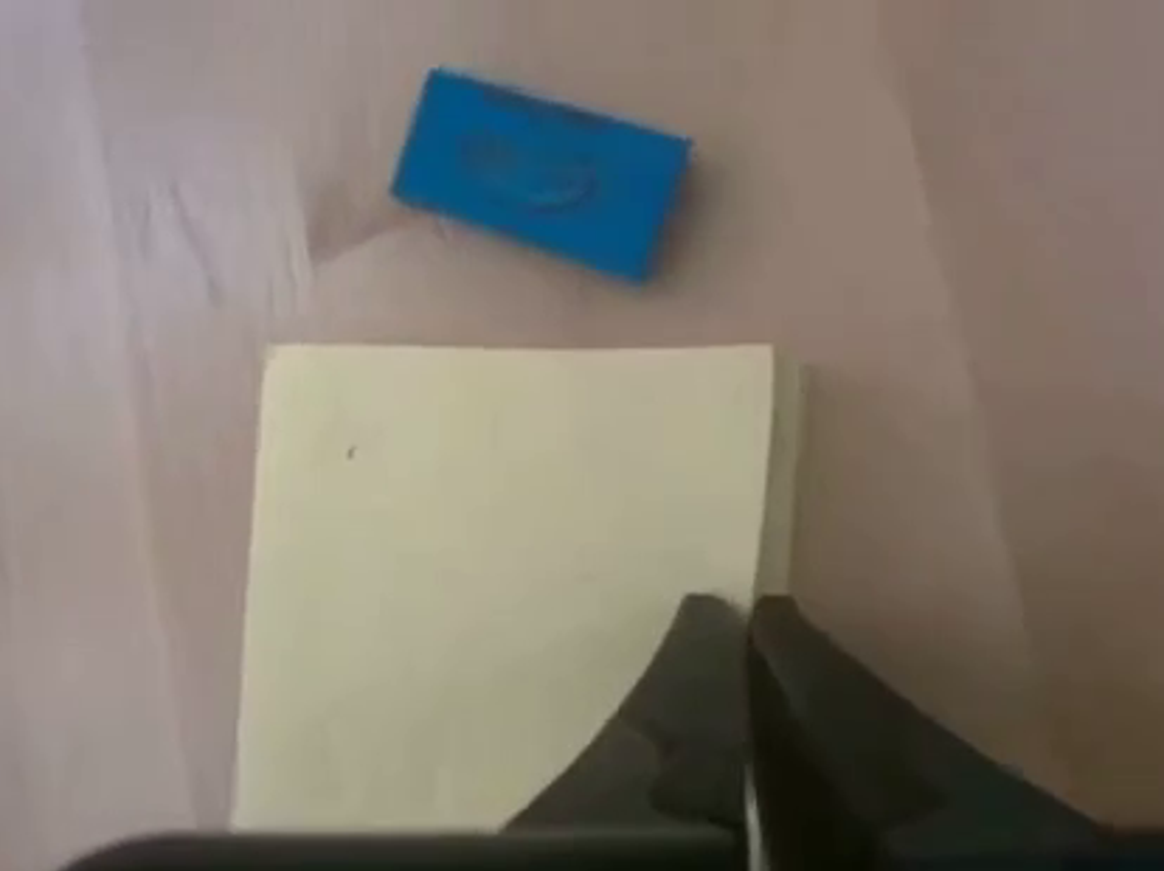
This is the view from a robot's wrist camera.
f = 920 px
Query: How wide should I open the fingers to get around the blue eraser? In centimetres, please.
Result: From the image, the width of the blue eraser is estimated at 1.6 cm.
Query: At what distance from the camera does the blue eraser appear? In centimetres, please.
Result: Measured from the camera, the blue eraser is 10.9 cm away.
